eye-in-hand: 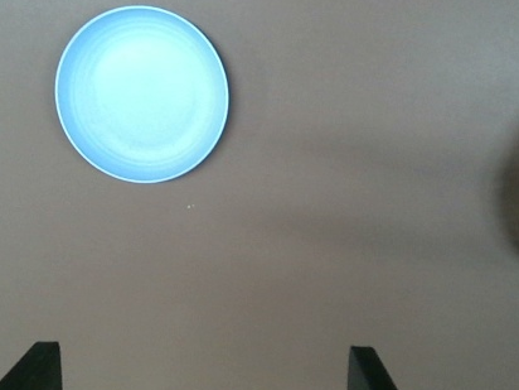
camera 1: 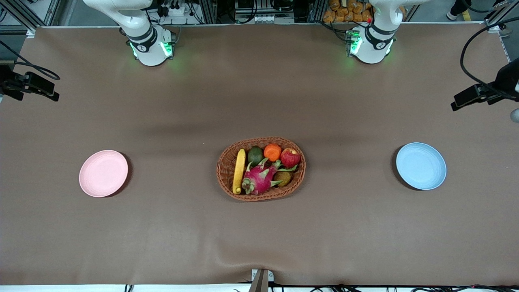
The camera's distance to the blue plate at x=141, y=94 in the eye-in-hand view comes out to 0.57 m.
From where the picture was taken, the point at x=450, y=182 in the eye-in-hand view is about 0.61 m away.
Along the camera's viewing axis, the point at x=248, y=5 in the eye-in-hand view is 0.55 m out.
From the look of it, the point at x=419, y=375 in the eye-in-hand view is 0.68 m from the camera.
